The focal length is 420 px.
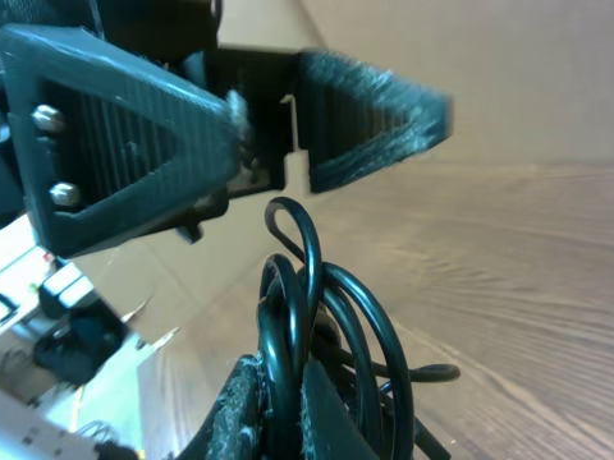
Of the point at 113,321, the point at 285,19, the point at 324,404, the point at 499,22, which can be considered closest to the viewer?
the point at 324,404

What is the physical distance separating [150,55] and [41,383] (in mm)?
4032

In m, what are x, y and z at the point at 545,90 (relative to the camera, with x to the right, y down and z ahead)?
(0.349, -0.205, 0.614)

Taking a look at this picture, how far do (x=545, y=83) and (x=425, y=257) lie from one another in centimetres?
30.7

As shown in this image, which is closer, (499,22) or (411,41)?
(499,22)

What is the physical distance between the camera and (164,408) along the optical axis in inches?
29.12

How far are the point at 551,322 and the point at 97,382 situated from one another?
341.4 centimetres

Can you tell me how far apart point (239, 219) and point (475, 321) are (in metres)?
0.636

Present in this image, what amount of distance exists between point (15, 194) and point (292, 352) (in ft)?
0.629

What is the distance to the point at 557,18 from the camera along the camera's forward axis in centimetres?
53.9

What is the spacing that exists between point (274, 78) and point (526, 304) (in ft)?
1.436

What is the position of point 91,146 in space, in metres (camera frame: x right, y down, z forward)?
(-0.056, -0.022, 0.106)

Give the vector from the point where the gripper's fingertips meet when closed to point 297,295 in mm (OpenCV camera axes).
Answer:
(1, -18, 8)

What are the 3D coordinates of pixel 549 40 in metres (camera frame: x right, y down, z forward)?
(0.327, -0.257, 0.565)

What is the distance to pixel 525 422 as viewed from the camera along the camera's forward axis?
0.384m

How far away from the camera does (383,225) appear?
83.4cm

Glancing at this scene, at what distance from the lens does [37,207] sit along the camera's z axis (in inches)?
4.41

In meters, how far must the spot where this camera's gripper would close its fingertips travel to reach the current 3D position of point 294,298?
0.019

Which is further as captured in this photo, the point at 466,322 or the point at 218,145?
the point at 466,322

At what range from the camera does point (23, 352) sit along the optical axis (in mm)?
3245

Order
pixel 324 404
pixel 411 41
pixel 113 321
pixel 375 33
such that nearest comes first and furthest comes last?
pixel 324 404 < pixel 411 41 < pixel 375 33 < pixel 113 321

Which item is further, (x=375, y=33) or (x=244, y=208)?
(x=244, y=208)

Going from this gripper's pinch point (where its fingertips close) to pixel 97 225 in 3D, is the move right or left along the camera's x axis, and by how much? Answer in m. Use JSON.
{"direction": "left", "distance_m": 0.051}

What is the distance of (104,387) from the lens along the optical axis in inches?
116.02

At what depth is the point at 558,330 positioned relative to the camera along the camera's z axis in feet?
1.445

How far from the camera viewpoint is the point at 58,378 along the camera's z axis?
10.827 feet

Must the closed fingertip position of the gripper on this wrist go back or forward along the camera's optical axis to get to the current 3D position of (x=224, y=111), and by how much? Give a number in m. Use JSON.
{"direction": "back", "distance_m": 0.019}
